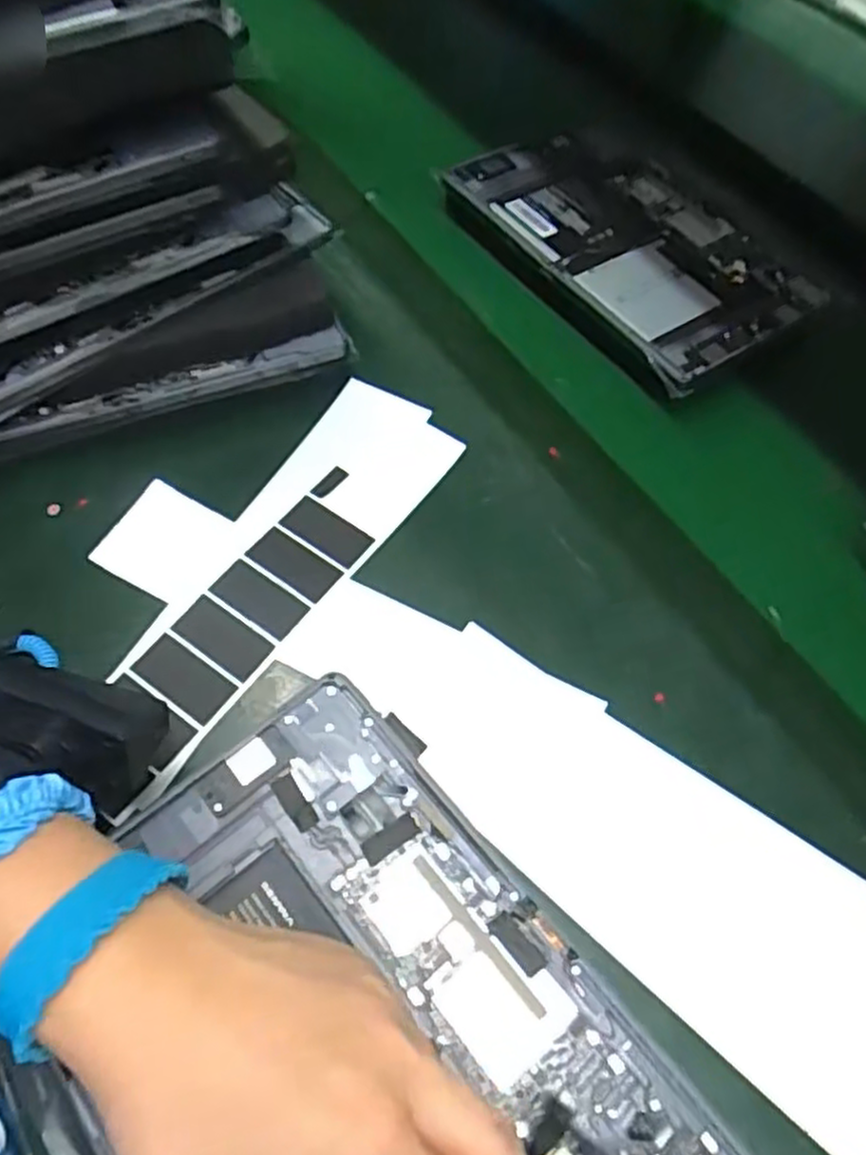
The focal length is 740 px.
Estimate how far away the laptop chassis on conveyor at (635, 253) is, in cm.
53.6
